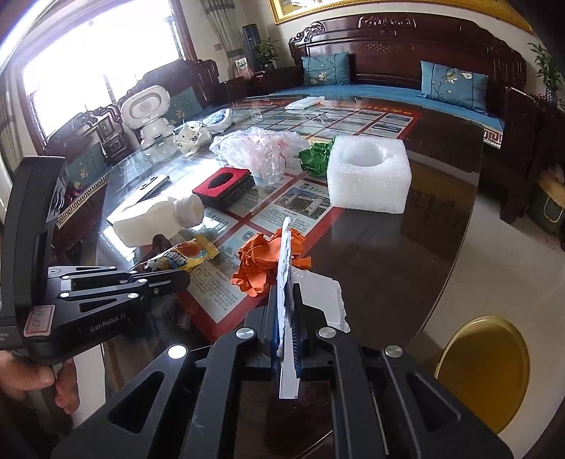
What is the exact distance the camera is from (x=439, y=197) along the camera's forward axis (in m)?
0.212

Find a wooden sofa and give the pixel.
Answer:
[406,53]

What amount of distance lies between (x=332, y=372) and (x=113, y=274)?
0.586ft

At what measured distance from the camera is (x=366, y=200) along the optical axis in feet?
0.676

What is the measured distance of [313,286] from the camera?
134 mm

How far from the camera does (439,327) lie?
120 millimetres

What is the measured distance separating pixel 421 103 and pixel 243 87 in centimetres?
142.2

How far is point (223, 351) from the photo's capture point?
0.067 m

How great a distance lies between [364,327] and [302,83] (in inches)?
85.85

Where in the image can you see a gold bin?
(484,367)

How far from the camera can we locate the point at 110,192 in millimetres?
539

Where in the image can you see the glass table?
(388, 247)

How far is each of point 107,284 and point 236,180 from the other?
19.5 centimetres

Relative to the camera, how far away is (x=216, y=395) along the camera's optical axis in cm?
4.7

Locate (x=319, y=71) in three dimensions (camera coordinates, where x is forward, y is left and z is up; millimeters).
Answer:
(1478, -334, 1456)

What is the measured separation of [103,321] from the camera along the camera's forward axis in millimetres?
78

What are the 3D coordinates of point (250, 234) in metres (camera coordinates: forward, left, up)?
(0.234, 0.033, 0.002)

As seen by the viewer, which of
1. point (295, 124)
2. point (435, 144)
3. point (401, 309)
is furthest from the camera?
point (295, 124)

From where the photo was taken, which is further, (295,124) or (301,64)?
(301,64)
